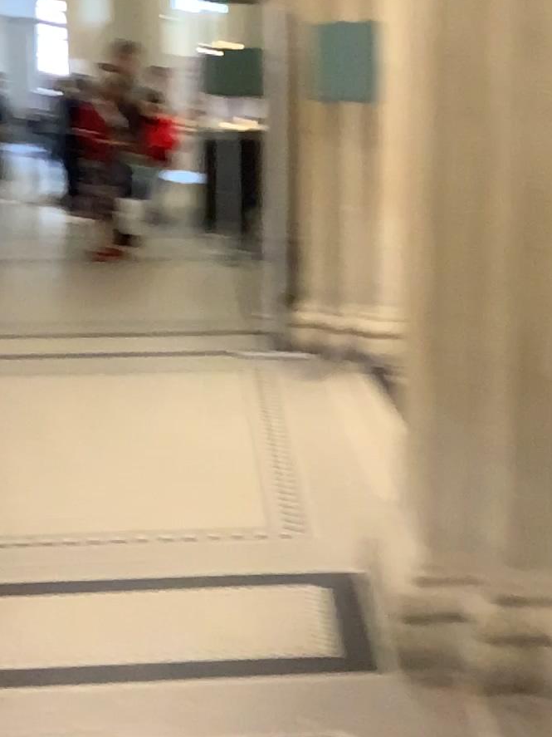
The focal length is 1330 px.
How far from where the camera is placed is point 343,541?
4445 millimetres

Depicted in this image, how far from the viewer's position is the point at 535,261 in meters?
3.20

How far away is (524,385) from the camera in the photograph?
10.8ft

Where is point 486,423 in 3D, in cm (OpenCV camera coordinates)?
(53, 14, 337)

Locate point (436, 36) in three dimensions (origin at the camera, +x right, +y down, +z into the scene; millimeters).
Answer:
(403, -831, 3271)

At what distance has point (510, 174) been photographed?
3202mm

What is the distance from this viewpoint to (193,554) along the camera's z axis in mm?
4374

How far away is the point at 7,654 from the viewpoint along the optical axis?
11.9 feet

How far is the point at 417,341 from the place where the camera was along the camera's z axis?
3.48 metres

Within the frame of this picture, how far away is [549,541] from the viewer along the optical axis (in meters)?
3.32

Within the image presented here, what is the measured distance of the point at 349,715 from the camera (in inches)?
128

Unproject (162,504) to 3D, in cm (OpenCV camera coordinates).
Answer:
(-40, 47, 473)
